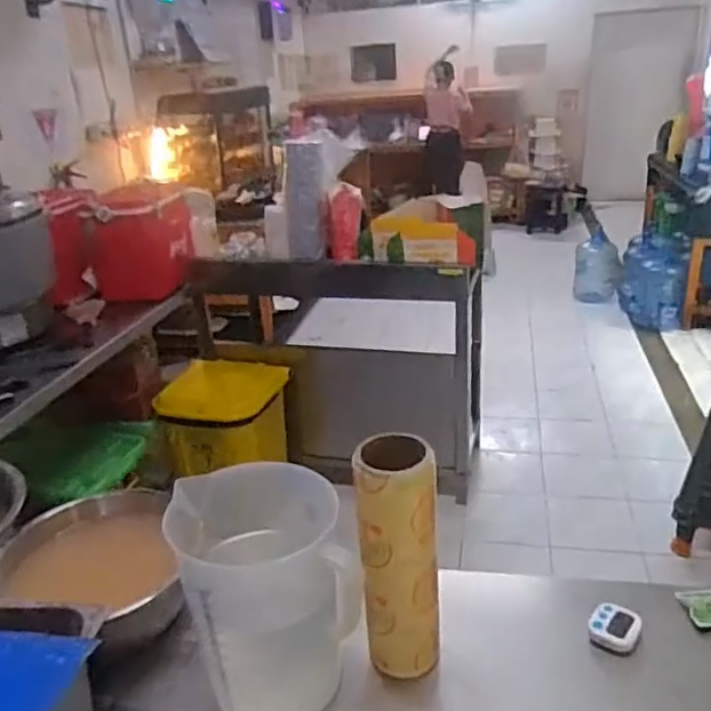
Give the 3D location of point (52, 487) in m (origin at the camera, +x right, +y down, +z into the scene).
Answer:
(-0.812, 0.354, 1.803)

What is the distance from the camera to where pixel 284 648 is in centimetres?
76.8

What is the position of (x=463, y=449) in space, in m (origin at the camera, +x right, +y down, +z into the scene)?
(0.362, 0.316, 2.234)

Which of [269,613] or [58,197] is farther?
[58,197]

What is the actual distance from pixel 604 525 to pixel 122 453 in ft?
5.143

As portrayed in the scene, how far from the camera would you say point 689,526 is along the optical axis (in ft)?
6.690

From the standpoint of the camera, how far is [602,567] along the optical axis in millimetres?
2056

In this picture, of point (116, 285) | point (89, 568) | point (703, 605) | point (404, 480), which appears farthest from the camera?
point (116, 285)

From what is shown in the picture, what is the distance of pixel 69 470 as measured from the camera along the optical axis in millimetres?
1847

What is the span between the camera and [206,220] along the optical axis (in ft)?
7.283

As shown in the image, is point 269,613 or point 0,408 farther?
point 0,408

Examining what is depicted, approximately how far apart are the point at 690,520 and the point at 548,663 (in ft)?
4.744

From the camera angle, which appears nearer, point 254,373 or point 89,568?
point 89,568

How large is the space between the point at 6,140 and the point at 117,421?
3.764ft

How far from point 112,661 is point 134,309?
4.727 ft

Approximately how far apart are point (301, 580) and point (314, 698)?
0.153 meters

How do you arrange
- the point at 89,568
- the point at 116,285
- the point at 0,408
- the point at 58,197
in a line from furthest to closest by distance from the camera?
the point at 116,285 > the point at 58,197 > the point at 0,408 > the point at 89,568

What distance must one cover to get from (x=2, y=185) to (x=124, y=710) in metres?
2.110

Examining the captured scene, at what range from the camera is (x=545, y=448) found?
2765mm

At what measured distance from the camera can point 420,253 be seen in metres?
2.044

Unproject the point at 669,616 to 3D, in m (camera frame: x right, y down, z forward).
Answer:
(0.423, 0.352, 0.888)

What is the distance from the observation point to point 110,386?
1.927m

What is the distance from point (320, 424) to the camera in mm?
2570
